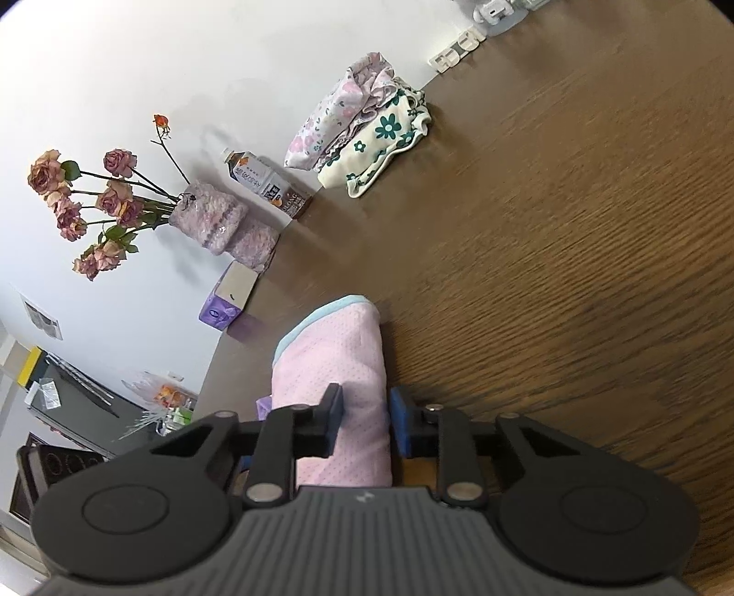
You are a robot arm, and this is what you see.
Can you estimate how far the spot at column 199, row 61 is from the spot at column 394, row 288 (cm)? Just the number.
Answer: 63.2
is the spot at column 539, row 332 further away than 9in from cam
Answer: no
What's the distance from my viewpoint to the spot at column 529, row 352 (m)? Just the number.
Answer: 0.128
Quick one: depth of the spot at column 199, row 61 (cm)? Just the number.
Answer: 47.8
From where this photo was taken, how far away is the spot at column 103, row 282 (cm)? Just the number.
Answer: 108.9
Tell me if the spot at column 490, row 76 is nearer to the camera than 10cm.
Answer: no
